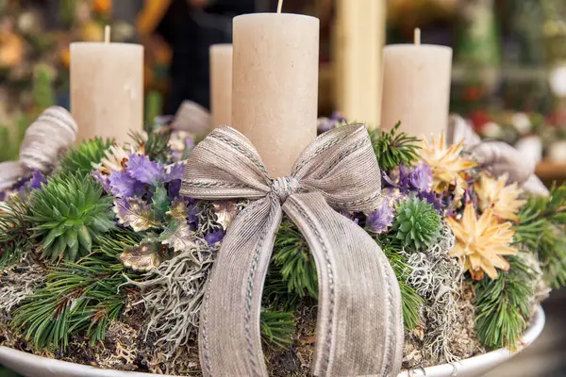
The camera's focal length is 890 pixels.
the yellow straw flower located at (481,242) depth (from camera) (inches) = 29
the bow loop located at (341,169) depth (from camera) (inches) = 26
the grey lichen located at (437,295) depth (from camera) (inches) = 27
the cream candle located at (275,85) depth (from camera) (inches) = 28
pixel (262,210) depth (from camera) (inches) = 26
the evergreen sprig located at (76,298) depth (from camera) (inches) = 26
